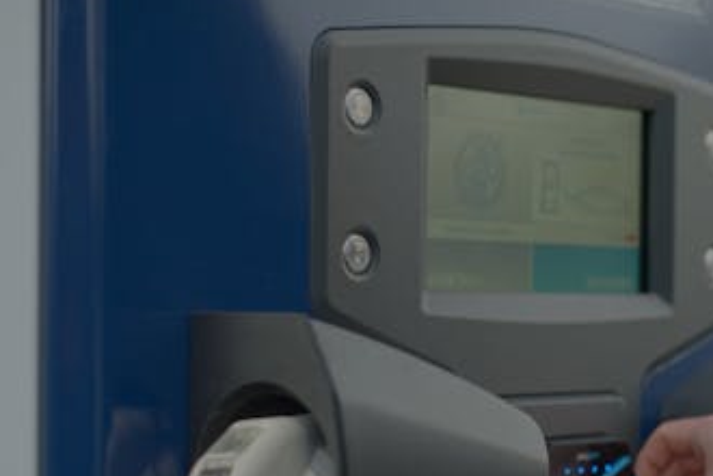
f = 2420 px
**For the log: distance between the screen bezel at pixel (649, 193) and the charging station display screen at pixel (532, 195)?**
0.11 meters

